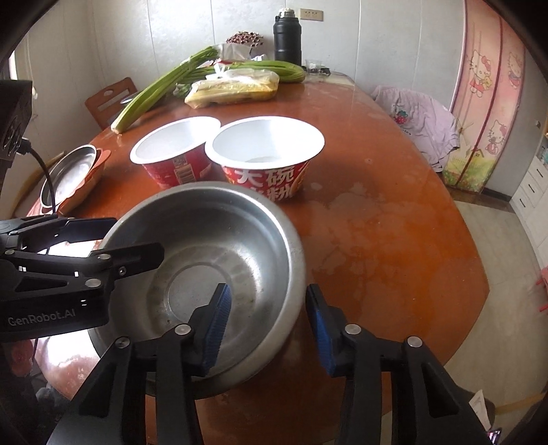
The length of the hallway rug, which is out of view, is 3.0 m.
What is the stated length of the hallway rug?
3.0 m

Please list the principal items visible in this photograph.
Table, metal bowl, two paper tubs, green onions, black flask, gripper, curtain

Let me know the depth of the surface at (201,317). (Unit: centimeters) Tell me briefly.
The surface at (201,317) sits about 8.5 cm away.

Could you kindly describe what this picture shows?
The picture shows a black robotic gripper at a large metal bowl on a reddish-brown table, with two red and white tubs, long green onions and a black flask farther back.

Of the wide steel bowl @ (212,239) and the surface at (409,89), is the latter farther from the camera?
Yes

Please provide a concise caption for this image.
A black gripper reaches toward a metal bowl on a glossy brown table.

